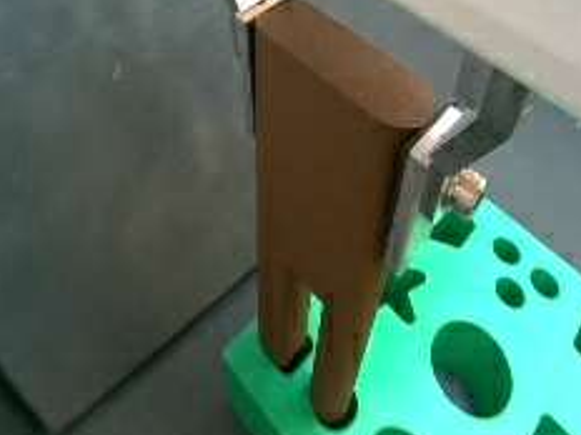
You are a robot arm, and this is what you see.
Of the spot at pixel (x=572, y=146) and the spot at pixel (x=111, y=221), the spot at pixel (x=572, y=146) is lower.
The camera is 266 millimeters above the work surface.
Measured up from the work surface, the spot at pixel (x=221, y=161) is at 64 millimeters.
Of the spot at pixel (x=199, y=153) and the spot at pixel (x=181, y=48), the spot at pixel (x=199, y=153) is lower.
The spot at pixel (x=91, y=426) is 0 millimeters above the work surface.
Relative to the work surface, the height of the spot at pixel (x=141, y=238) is 55 millimeters.
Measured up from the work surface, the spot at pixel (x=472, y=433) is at 49 millimeters.
